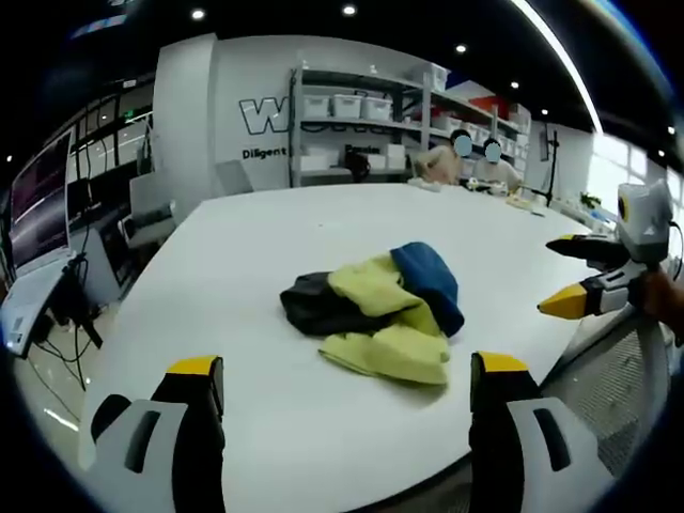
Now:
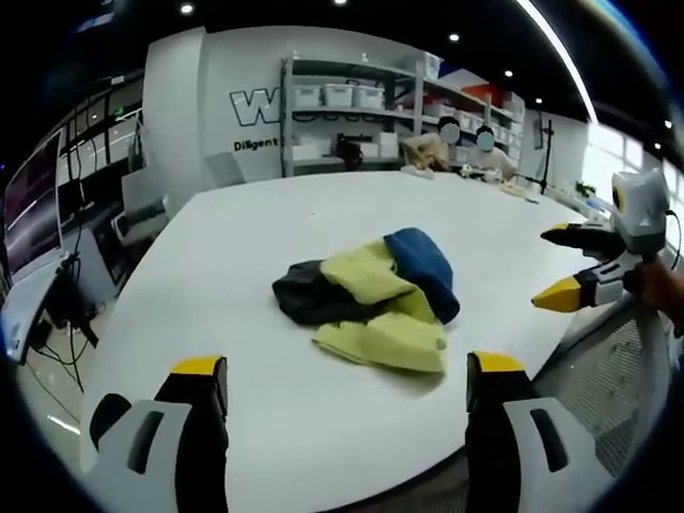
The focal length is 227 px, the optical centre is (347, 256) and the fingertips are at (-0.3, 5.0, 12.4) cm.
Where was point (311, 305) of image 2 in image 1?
[318, 316]
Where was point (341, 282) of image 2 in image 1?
[348, 295]
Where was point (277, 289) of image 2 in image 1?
[284, 299]
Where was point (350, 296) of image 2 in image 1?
[356, 308]
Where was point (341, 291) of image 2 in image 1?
[348, 303]
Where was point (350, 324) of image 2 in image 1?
[355, 336]
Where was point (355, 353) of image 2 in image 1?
[360, 364]
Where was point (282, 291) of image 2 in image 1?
[290, 301]
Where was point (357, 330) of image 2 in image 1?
[363, 342]
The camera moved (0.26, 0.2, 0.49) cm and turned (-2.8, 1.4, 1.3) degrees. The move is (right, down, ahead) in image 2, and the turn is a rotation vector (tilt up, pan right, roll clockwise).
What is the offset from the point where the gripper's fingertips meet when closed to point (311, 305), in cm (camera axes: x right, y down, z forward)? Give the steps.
In image 1: (318, 316)
Lens distortion: small
Without the rotation = (318, 316) rotated by (2.8, -1.4, -1.3) degrees = (314, 305)
Disparity in x = 314 - 311 = 3 px, too small to triangulate
Depth by eye ~ 27.6 cm
Right of the camera = (x - centre x) * depth / focal length = (311 - 347) * 27.6 / 227 = -4.4 cm
Down from the camera = (y - centre y) * depth / focal length = (305 - 256) * 27.6 / 227 = 6.0 cm
From the fingertips = (right, down, depth) - fingertips = (-4.4, 6.0, 27.6) - (-0.3, 5.0, 12.4) = (-4.1, 1.0, 15.2) cm
Would closing now pinch that exact spot? no
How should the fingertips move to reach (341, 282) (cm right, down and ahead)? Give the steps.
In image 1: (348, 295)
Lens distortion: small
Without the rotation = (348, 295) rotated by (2.8, -1.4, -1.3) degrees = (343, 284)
Disparity in x = 343 - 341 = 2 px, too small to triangulate
Depth by eye ~ 27.7 cm
Right of the camera = (x - centre x) * depth / focal length = (341 - 347) * 27.7 / 227 = -0.7 cm
Down from the camera = (y - centre y) * depth / focal length = (282 - 256) * 27.7 / 227 = 3.2 cm
From the fingertips = (right, down, depth) - fingertips = (-0.7, 3.2, 27.7) - (-0.3, 5.0, 12.4) = (-0.4, -1.8, 15.3) cm
Would closing now pinch that exact spot? no
